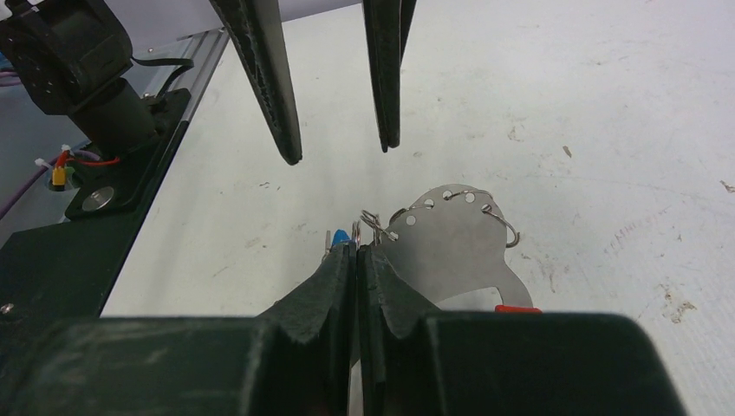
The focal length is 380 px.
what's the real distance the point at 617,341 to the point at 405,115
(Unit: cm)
33 cm
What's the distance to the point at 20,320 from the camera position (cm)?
27 cm
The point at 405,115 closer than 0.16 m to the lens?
no
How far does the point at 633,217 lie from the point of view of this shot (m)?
0.23 m
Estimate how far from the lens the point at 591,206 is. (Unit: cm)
24 cm
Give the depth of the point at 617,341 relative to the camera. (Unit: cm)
3 cm
